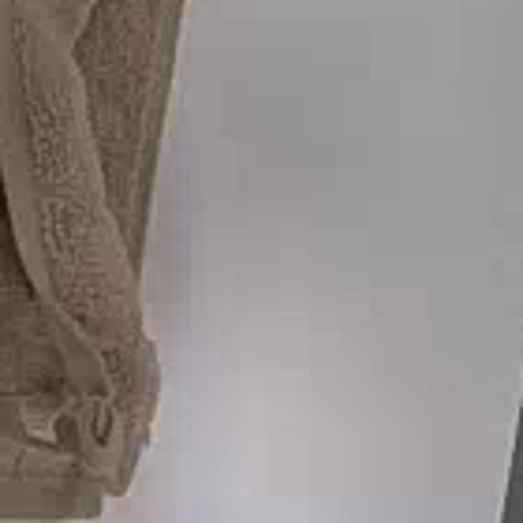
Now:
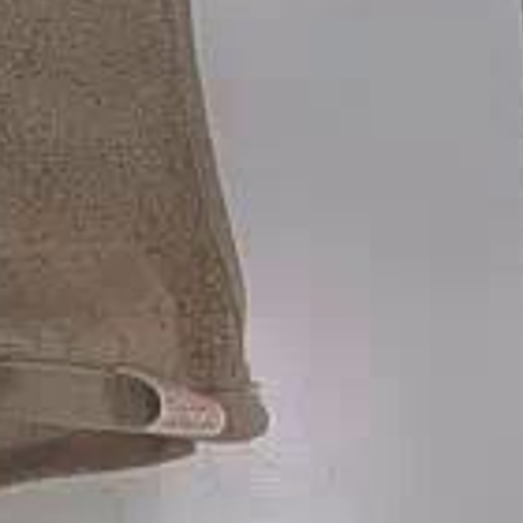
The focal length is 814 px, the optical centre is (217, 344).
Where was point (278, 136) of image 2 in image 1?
[236, 283]
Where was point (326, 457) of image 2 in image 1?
out of view
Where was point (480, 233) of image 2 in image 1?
[442, 412]
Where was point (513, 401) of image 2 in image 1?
out of view
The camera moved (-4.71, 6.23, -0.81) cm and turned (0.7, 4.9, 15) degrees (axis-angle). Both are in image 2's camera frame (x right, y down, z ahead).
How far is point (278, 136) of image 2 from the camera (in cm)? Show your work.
Match in image 1: (236, 283)
Lens distortion: small
Without the rotation = (236, 283) rotated by (-0.7, -4.9, -15) degrees = (152, 299)
Parallax in y = 299 - 136 = 163 px
Pixels from centre = 299 - 344 = -45 px
Depth = (focal length * move down - pixels from centre * move ahead) / parallax = (814 * 6.23 - (-45) * (-0.81)) / 163 = (5071.22 - 36.45) / 163 = 5034.77 / 163 = 30.9 cm
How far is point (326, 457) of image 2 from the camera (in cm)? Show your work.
Match in image 1: out of view, so can't triangulate
Depth by eye ≈ 31.8 cm
